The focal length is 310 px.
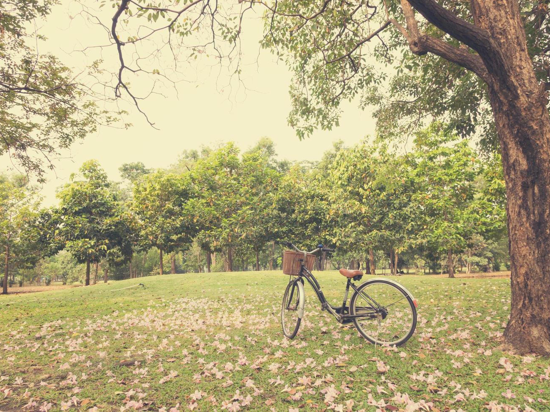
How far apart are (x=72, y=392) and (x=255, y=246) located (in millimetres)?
21866

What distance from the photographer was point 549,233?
4332mm

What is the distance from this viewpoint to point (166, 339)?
591cm

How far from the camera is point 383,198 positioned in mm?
21999

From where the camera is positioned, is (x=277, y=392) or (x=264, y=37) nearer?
(x=277, y=392)

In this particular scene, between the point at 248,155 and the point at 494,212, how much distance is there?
1849cm

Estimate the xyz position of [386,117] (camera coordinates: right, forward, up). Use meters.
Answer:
(4.09, 11.60, 3.26)

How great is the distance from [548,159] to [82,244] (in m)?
22.9

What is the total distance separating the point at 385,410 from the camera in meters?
3.15

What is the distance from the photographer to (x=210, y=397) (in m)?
3.55

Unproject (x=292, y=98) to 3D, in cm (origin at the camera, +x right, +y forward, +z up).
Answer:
(58, 1037, 358)

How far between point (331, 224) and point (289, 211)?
3.58 metres

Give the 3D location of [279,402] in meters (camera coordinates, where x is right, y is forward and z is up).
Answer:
(0.05, 3.41, -2.16)

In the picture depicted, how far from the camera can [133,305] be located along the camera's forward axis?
10167mm

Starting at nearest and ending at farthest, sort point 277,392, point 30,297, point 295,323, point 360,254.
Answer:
point 277,392, point 295,323, point 30,297, point 360,254

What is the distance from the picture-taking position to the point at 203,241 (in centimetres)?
2469

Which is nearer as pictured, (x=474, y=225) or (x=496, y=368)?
(x=496, y=368)

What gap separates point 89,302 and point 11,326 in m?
3.65

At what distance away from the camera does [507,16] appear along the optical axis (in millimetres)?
4576

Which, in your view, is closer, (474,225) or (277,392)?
(277,392)

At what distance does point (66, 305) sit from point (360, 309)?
1041 cm

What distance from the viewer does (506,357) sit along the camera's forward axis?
421cm

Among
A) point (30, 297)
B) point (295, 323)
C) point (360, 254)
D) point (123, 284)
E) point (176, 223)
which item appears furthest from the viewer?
point (360, 254)
